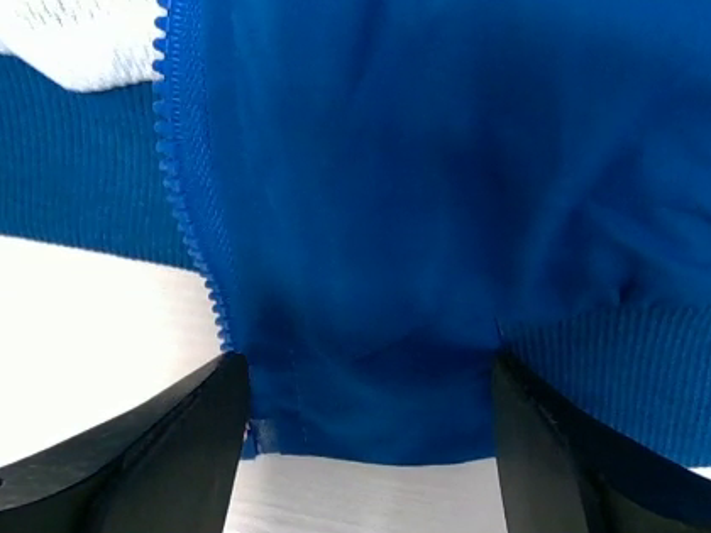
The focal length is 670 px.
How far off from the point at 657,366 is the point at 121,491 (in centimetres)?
10.6

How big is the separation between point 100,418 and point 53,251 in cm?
4.6

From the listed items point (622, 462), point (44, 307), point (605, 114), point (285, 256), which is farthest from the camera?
point (44, 307)

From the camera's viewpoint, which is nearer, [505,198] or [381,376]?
[505,198]

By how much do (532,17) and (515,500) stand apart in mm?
86

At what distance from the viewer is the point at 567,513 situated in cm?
8.5

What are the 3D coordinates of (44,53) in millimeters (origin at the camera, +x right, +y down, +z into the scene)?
(-57, -39, 127)

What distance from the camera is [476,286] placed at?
0.131 m

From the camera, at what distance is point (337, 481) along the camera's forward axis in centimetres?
16.6

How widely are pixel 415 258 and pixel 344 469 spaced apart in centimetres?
6.5

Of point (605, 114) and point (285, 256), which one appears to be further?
point (285, 256)

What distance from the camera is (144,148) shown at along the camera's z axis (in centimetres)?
13.5

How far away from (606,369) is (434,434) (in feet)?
0.138

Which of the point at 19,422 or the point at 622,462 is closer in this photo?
the point at 622,462

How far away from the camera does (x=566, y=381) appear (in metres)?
0.139

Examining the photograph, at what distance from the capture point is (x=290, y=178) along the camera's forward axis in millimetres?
127

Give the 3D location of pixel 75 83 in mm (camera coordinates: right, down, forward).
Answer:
(-52, -34, 129)

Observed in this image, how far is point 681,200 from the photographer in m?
0.117

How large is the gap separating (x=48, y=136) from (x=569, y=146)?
0.103m

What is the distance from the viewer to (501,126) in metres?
0.118

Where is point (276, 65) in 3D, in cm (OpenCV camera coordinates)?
(-1.4, -3.5, 11.8)

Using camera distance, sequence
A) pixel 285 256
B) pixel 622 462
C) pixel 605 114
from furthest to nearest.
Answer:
pixel 285 256 > pixel 605 114 > pixel 622 462

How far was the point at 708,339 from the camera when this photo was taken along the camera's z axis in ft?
0.427
